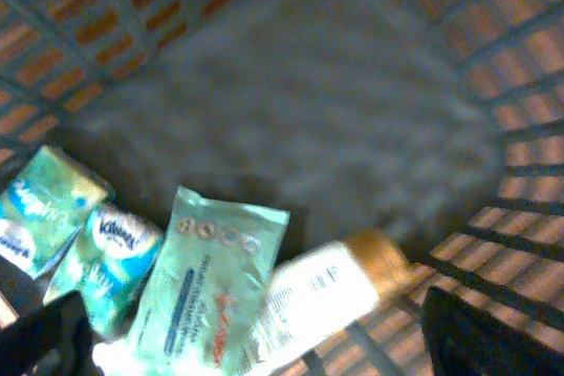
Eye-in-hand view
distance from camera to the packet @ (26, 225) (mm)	216
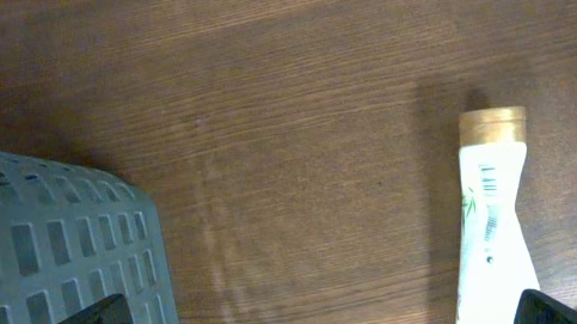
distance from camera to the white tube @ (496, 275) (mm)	297
